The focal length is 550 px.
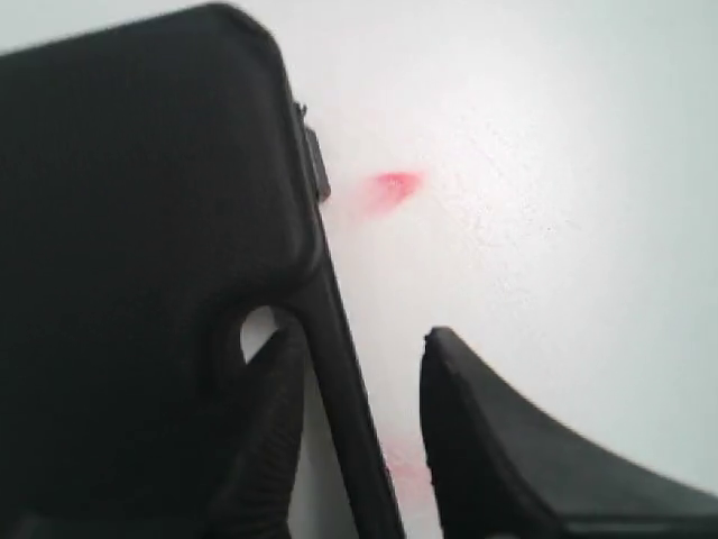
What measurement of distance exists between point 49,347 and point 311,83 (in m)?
0.123

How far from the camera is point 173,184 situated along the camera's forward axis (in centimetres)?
14.8

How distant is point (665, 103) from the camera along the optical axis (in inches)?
8.35

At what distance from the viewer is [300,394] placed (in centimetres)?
11.1

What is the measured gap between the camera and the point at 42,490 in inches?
5.68

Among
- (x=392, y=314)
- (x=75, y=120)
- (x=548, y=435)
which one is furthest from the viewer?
(x=392, y=314)

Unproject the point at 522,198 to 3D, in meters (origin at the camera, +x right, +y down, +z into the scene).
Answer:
(0.062, -0.017, 0.208)

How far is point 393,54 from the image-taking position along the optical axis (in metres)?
0.208

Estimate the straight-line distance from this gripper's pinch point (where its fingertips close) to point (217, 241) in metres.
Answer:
0.058

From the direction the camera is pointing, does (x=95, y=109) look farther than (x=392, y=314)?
No

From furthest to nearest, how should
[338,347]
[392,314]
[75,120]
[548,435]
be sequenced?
[392,314] → [338,347] → [75,120] → [548,435]

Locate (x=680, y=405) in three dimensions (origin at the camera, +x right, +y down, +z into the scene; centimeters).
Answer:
(12.1, 6.0, 20.8)

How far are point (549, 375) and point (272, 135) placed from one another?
0.135 meters

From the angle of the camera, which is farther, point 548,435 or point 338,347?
point 338,347

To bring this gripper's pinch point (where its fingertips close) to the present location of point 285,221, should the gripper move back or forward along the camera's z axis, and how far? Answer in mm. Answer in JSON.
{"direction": "forward", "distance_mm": 30}

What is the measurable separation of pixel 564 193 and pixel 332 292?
3.99 inches

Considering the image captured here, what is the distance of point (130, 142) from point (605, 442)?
0.191 m

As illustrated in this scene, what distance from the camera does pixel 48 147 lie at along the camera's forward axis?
14.6 centimetres

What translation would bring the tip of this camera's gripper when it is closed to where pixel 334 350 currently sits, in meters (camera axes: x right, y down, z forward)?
(-0.008, 0.000, 0.047)

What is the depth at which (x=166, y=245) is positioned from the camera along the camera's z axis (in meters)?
0.147

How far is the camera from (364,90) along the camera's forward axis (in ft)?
0.678

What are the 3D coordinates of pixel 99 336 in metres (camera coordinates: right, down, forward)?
(-0.068, 0.024, 0.146)

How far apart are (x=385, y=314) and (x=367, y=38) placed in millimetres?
103

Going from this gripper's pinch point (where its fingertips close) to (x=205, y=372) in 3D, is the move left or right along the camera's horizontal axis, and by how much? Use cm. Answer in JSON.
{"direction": "left", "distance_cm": 4.2}

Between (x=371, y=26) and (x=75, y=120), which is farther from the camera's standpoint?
(x=371, y=26)

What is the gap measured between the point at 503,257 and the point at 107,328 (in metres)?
0.136

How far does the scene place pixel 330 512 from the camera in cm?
20.2
